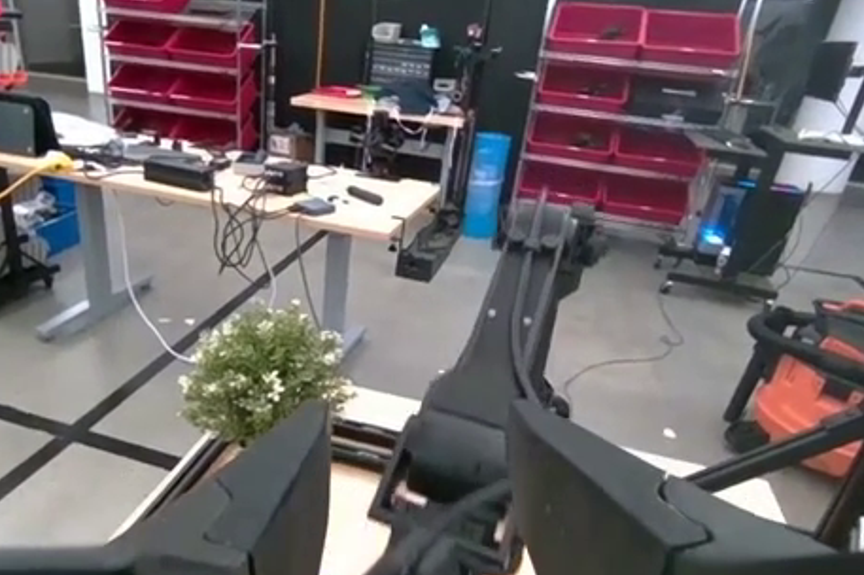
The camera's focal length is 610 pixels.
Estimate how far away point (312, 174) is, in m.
2.46
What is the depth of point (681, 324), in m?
3.55
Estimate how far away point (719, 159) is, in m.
3.63
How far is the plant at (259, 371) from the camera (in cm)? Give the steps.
Actual span: about 19.1 cm
Opposite edges: (186, 399), (341, 342)
Apparent span = sqrt((341 - 186)^2 + (399 - 342)^2) = 165 px
Distance = focal length * actual span / apparent span = 610 * 19.1 / 165 = 70.6 cm
